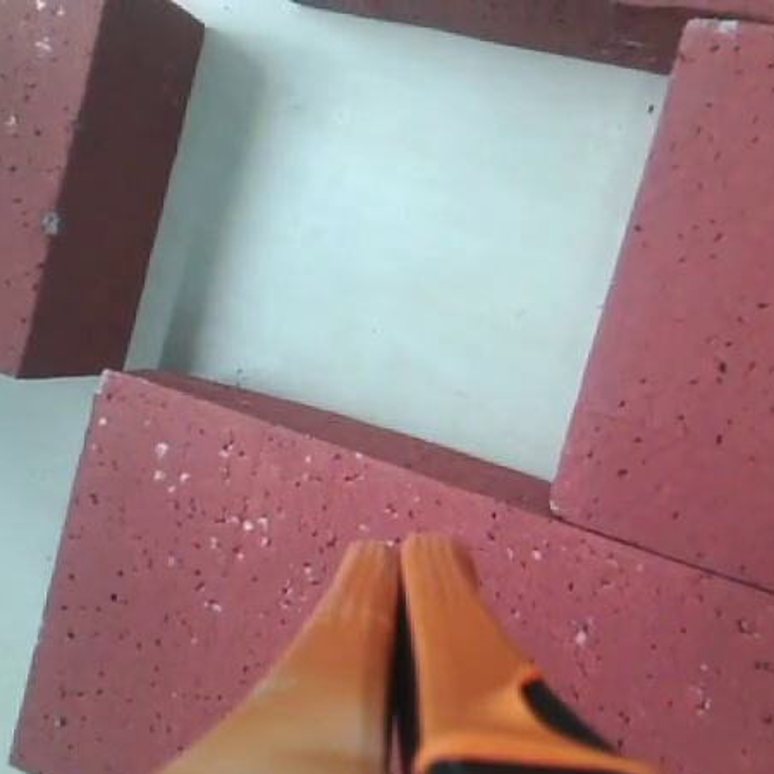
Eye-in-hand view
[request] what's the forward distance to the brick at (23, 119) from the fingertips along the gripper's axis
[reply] 6.0 inches.
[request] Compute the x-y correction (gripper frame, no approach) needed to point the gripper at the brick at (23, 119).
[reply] 4.2 inches to the left; 2.2 inches up.
